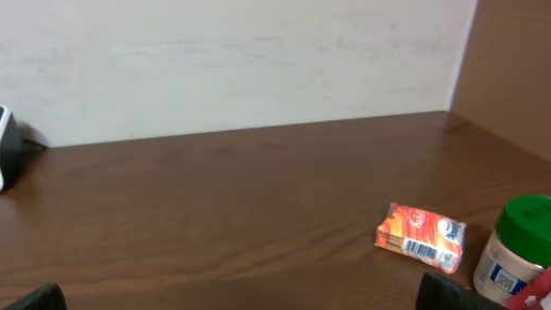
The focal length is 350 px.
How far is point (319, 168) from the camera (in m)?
0.500
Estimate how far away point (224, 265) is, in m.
0.341
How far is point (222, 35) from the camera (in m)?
0.539
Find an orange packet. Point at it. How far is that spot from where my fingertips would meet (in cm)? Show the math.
Where the fingertips would meet: at (233, 309), depth ≈ 9.5 cm
Orange packet: at (421, 235), depth ≈ 33.3 cm
Forward = object depth - fingertip depth = 33.3 - 9.5 = 23.8 cm
Right of the fingertips ≈ 18.1 cm
Down from the fingertips ≈ 1.7 cm
Total distance = √(forward² + right² + down²) = √(23.8² + 18.1² + 1.7²) = 29.9 cm
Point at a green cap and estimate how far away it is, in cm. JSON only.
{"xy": [538, 224], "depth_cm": 25.4}
